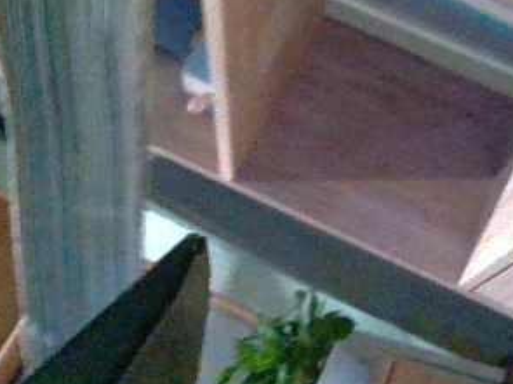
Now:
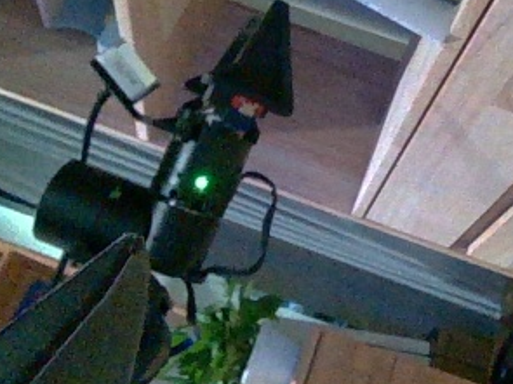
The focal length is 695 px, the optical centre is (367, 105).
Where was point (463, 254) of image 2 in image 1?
out of view
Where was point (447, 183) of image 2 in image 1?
out of view
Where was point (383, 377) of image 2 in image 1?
out of view
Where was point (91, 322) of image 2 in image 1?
on the gripper
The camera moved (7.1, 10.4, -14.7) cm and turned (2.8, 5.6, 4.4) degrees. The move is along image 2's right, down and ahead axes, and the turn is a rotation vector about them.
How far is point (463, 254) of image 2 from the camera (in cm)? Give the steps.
In image 1: out of view, so can't triangulate
Depth: about 102.0 cm
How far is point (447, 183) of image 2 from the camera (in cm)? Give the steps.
In image 1: out of view, so can't triangulate
Depth: about 85.2 cm
